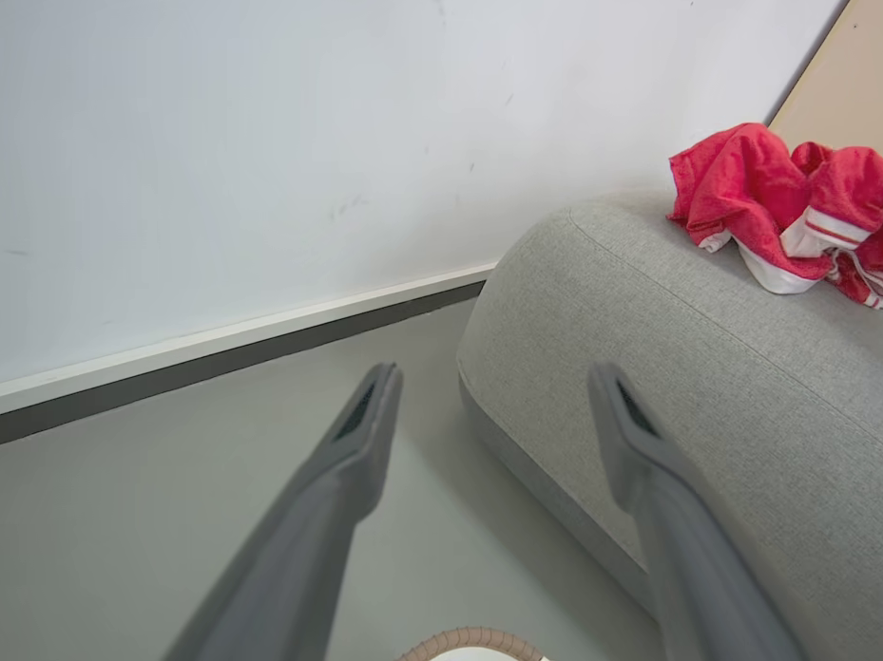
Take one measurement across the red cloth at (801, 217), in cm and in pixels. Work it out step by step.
Actual size: about 12.5 cm
Endpoints: (785, 291), (817, 145)
Apparent size = sqrt((817 - 785)^2 + (291 - 145)^2) = 149 px
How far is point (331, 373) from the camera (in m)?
0.618
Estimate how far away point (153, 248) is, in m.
0.410
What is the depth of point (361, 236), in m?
0.580
